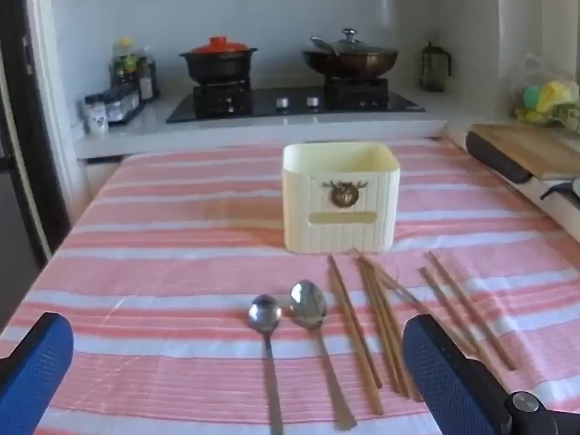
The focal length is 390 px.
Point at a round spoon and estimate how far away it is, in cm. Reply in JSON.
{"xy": [265, 313], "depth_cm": 42.6}
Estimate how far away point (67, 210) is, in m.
1.010
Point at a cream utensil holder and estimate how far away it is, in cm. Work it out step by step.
Location: (340, 189)
Edge pixels: (283, 198), (397, 198)
Span in the image = 397 - 283 = 114 px
Actual span ≈ 15.6 cm
Depth = focal length * actual span / span in the image = 390 * 15.6 / 114 = 53.4 cm
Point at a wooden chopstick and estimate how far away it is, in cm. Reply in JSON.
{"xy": [368, 371], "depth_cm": 34.7}
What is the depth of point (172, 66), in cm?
145.6
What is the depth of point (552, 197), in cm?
52.9
